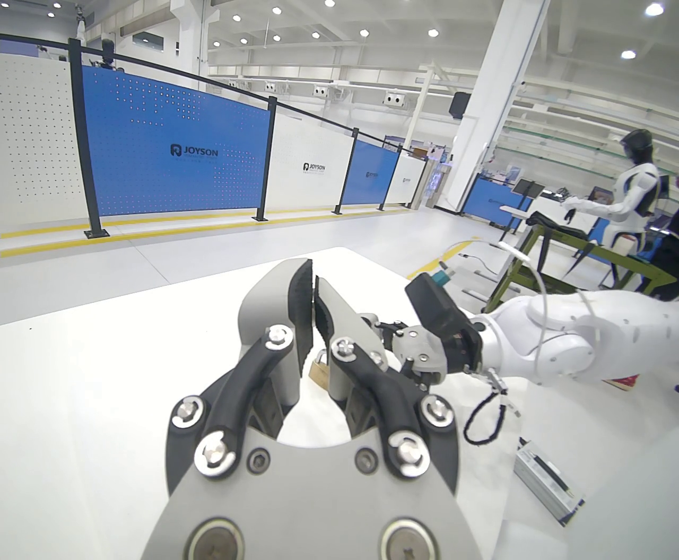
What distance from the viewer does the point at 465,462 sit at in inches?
12.98

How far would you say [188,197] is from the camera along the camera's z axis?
2215mm

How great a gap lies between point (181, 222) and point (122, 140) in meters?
0.838

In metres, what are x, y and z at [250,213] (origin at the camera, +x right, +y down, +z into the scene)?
(-0.829, -0.812, 2.968)

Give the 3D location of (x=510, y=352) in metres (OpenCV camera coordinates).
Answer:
(0.250, 0.091, 0.324)

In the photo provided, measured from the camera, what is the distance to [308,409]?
1.133ft

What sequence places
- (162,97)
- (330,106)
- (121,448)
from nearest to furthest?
(121,448)
(162,97)
(330,106)

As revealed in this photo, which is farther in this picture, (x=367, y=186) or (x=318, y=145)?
(x=367, y=186)

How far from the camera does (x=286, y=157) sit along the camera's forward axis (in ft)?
9.243

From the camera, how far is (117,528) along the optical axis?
19.5cm

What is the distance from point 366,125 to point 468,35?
3040mm

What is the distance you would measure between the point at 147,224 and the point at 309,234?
62.76 inches

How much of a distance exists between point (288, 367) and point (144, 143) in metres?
2.360

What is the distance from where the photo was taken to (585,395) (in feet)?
5.156

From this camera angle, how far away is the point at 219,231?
2.460m

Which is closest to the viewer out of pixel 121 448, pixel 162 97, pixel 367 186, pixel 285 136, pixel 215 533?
pixel 215 533

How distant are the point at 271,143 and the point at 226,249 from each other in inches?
48.71

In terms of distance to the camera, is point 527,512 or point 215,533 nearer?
point 215,533

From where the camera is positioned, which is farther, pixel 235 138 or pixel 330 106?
pixel 330 106

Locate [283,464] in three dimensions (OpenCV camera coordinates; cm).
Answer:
(-1.0, 4.8, 6.5)

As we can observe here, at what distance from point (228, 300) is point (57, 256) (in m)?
1.932

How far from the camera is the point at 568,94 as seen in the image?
5350 millimetres

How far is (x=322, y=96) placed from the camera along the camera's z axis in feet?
22.665
